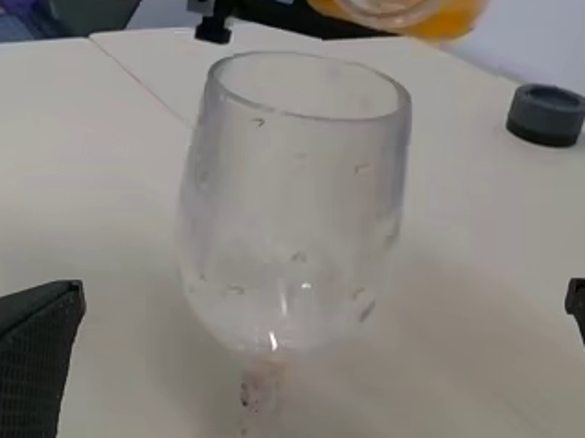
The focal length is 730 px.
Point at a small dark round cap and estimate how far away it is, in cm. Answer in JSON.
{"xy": [549, 115], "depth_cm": 60.2}
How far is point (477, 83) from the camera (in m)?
0.707
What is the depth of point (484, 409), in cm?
33.3
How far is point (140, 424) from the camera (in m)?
0.304
